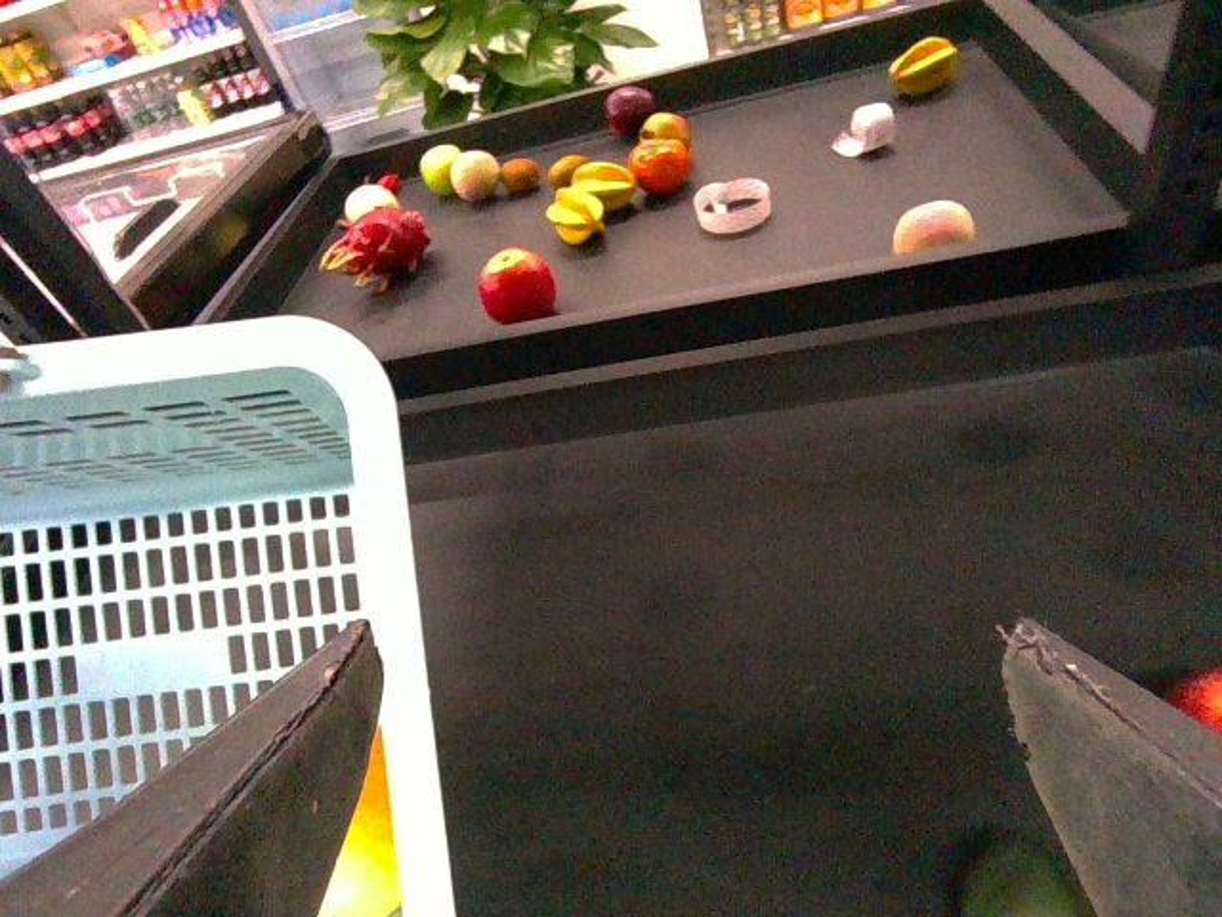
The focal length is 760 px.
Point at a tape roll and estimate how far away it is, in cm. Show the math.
Position in the image: (736, 205)
Opposite edges: (697, 213), (770, 201)
Size in pixels = sqrt((770 - 697)**2 + (213 - 201)**2) = 74 px
Real size ~ 9.6 cm
Depth = focal length * real size / size in pixels = 760 * 9.6 / 74 = 98.6 cm
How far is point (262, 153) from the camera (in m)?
1.221
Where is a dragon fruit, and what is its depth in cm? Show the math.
Position in the image: (384, 247)
Opposite edges: (357, 286), (396, 209)
Size in pixels = sqrt((396 - 357)**2 + (286 - 209)**2) = 86 px
Real size ~ 12.4 cm
Depth = focal length * real size / size in pixels = 760 * 12.4 / 86 = 109.6 cm
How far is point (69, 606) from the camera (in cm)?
43.0
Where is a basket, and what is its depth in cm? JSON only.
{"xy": [205, 497], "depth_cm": 43.3}
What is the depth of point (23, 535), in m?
0.433
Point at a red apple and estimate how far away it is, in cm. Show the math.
Position in the image: (516, 277)
Opposite edges: (481, 290), (552, 278)
Size in pixels = sqrt((552 - 481)**2 + (290 - 278)**2) = 72 px
Real size ~ 8.7 cm
Depth = focal length * real size / size in pixels = 760 * 8.7 / 72 = 91.8 cm
